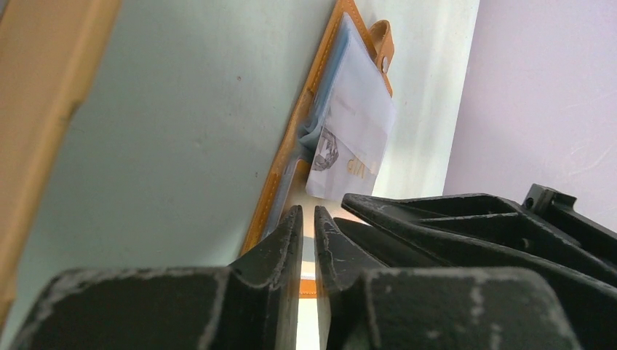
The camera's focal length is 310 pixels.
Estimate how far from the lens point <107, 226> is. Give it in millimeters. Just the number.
88
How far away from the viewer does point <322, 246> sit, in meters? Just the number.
0.096
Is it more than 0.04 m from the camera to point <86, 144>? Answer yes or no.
yes
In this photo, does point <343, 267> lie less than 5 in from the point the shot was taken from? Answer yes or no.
yes
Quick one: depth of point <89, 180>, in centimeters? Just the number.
8.2
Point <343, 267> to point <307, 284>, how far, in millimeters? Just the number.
122
